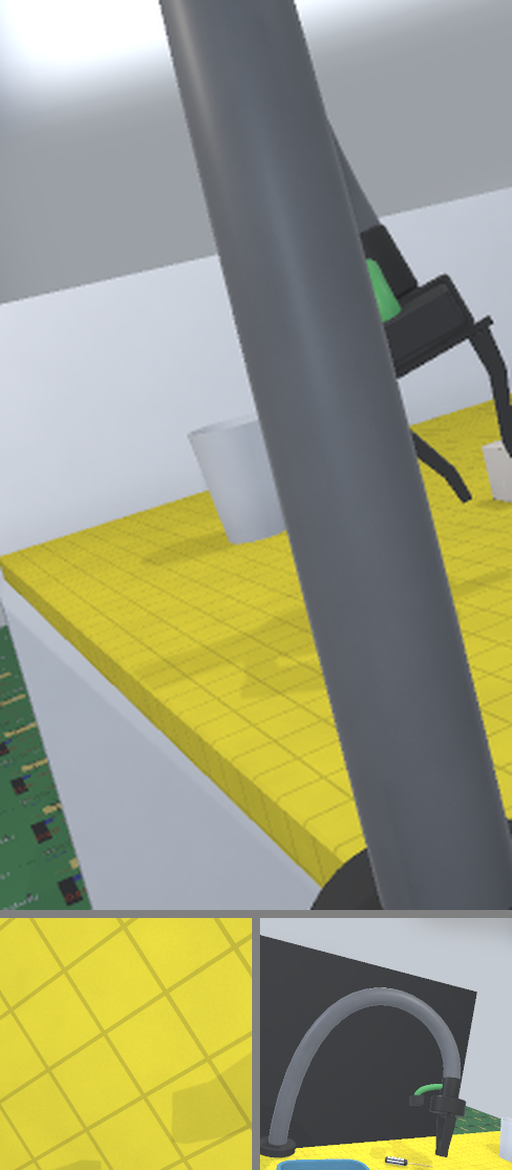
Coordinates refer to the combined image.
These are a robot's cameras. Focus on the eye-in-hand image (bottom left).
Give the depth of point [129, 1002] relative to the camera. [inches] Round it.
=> 6 in from the camera.
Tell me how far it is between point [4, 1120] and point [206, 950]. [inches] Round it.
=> About 4 in.
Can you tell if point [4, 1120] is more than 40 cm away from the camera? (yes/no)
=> No
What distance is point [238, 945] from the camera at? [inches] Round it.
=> Its depth is about 6 in.
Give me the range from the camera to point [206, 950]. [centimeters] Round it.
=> I'd estimate 15 cm.
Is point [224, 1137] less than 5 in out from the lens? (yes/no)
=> No
